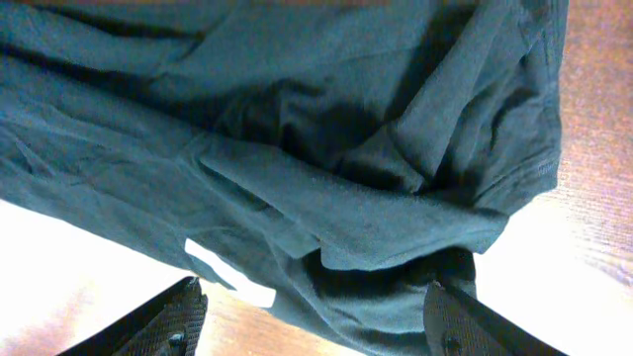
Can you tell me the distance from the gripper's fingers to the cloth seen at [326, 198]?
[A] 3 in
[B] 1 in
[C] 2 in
[A]

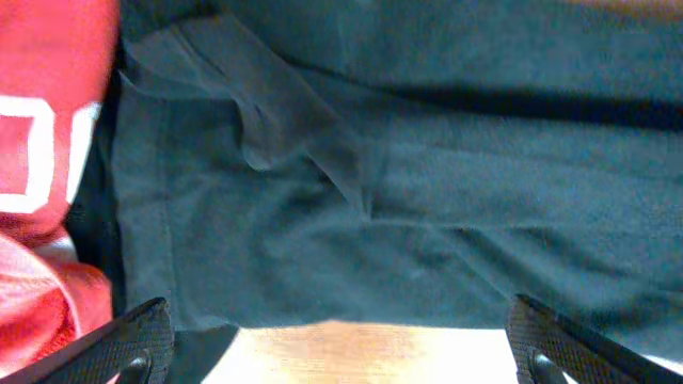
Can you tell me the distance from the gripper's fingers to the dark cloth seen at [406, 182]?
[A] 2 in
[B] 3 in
[B]

